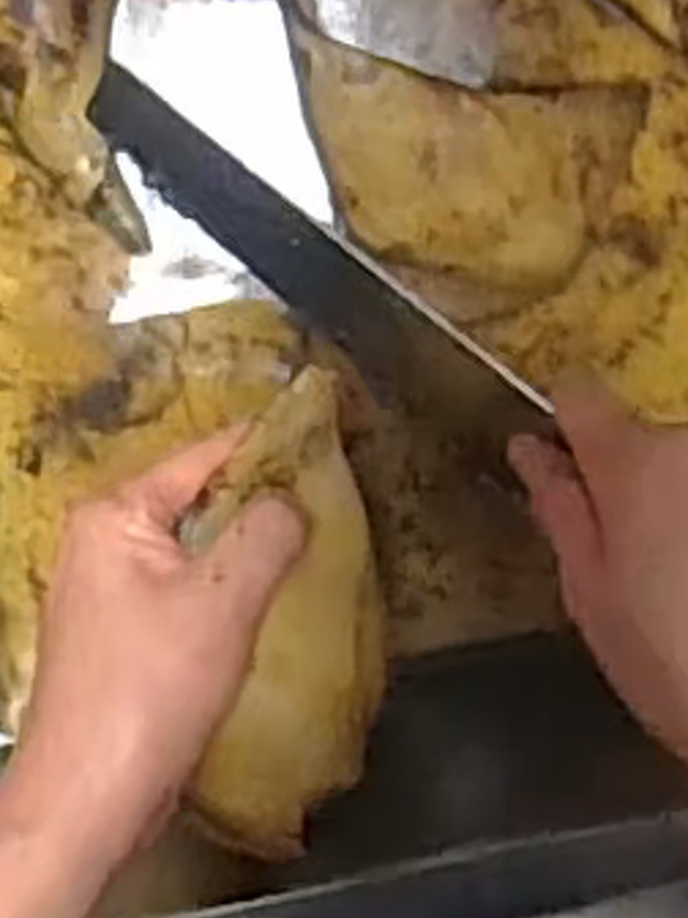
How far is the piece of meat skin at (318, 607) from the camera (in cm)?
46.4
